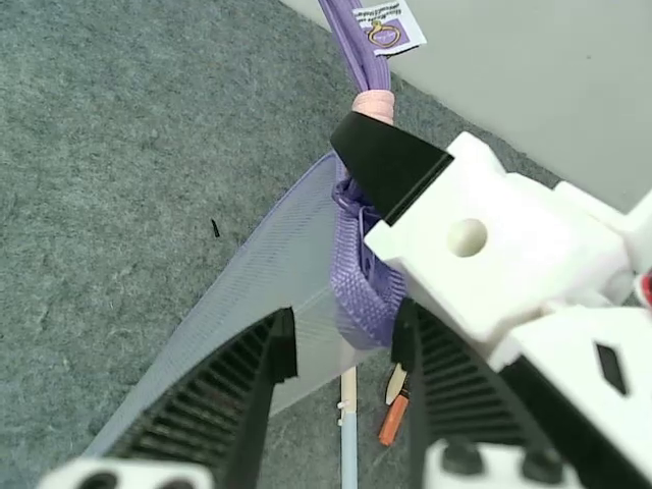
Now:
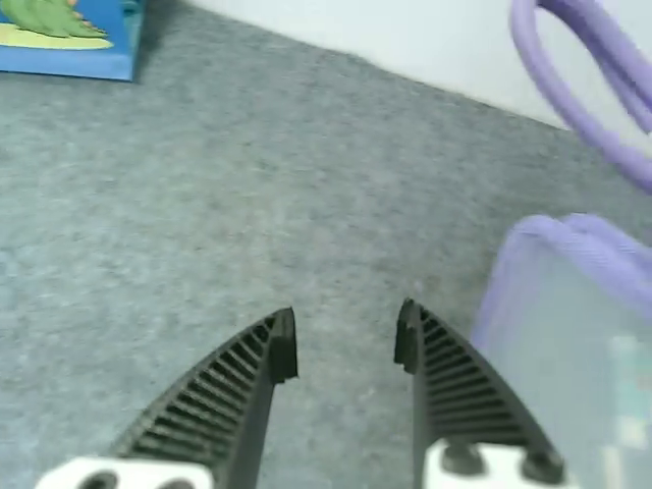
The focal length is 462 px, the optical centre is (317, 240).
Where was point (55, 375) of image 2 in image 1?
out of view
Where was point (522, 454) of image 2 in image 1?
on the gripper
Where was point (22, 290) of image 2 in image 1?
out of view
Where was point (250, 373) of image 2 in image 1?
on the gripper
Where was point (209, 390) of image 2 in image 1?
on the gripper
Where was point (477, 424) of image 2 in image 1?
on the gripper
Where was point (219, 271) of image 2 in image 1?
out of view
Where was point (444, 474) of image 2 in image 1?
on the gripper
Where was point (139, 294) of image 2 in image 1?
out of view
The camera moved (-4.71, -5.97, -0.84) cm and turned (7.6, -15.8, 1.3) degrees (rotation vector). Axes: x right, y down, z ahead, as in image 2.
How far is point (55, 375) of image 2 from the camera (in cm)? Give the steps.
Match in image 1: out of view, so can't triangulate
Estimated depth ≈ 30.2 cm
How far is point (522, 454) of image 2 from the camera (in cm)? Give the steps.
Match in image 1: it moves with the camera, so can't triangulate
Estimated depth ≈ 7.5 cm
